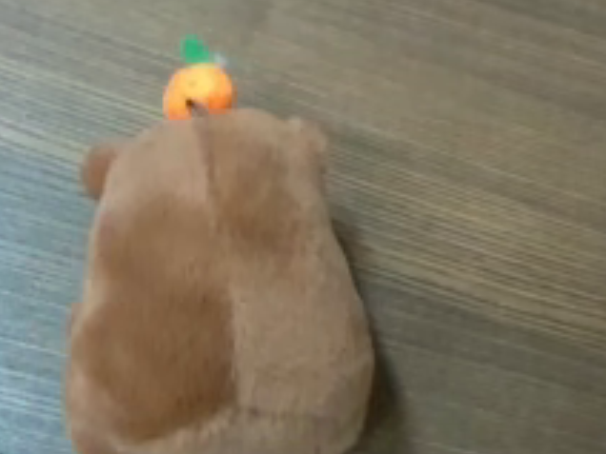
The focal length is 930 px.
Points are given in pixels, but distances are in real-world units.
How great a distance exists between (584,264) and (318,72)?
0.417 ft

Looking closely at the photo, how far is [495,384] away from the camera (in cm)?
31.7

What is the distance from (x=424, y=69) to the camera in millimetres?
373

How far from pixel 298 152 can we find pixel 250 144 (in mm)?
18

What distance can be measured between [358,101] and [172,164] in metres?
0.132

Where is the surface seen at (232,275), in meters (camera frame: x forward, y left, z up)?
(0.230, 0.016, -0.011)

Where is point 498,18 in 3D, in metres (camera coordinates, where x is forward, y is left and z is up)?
(0.389, -0.084, 0.090)

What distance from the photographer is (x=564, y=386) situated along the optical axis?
318 mm

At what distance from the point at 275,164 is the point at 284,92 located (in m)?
0.114

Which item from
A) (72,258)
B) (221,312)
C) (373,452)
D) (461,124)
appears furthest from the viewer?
(461,124)

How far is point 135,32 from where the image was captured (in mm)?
366

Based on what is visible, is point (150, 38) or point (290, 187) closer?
point (290, 187)

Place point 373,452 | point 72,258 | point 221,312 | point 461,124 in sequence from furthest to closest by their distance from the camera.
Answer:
point 461,124, point 72,258, point 373,452, point 221,312

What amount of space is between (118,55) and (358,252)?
0.117 metres

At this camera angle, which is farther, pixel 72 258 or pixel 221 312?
pixel 72 258

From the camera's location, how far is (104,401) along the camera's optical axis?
0.238 metres

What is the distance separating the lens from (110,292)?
0.237 m

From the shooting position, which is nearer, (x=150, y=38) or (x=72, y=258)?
(x=72, y=258)

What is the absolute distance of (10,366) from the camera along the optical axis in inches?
12.04

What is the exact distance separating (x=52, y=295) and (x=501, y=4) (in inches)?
8.49

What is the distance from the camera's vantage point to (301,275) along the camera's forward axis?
23.8cm

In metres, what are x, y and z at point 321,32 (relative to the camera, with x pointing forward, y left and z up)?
(0.375, -0.008, 0.078)

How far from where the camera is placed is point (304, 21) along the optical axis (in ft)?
1.236
